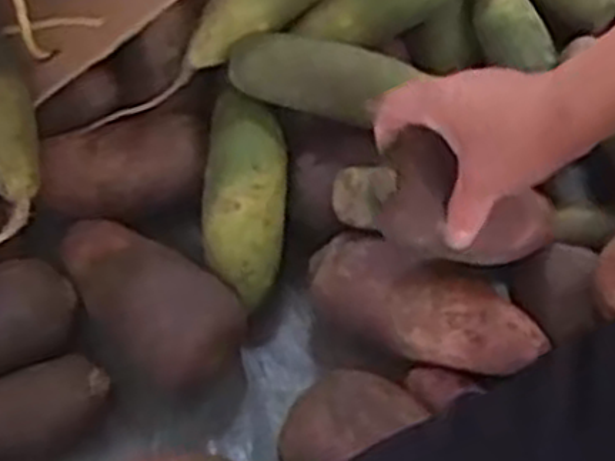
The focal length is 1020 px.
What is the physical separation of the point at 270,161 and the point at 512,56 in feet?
0.681

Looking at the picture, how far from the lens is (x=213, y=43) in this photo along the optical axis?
77.0 cm

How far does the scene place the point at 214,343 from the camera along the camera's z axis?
0.702 m

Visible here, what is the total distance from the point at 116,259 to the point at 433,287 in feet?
0.734

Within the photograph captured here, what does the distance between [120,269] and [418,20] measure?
0.989ft

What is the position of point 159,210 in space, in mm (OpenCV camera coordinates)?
(-115, -15, 793)

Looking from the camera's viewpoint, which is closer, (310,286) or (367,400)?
(367,400)

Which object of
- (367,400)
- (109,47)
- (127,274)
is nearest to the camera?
(367,400)

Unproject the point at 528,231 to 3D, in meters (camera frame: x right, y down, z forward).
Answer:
(0.142, 0.001, 0.657)

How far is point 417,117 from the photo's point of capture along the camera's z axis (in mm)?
598

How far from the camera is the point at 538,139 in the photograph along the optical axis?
0.536 metres

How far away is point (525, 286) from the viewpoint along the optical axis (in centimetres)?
71.8

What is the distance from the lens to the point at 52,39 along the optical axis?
79.6 cm

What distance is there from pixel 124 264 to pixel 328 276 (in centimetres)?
14.4

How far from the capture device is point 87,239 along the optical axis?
2.447 ft

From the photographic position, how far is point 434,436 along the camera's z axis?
0.933 feet

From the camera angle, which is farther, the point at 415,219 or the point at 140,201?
the point at 140,201

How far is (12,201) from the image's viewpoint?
712mm

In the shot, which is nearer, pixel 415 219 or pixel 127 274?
pixel 415 219

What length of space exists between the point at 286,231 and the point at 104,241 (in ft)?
0.432

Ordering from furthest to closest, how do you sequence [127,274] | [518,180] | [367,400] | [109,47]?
1. [109,47]
2. [127,274]
3. [367,400]
4. [518,180]

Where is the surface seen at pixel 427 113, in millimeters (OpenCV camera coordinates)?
(68, -67, 583)

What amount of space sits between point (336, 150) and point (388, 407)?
0.215m
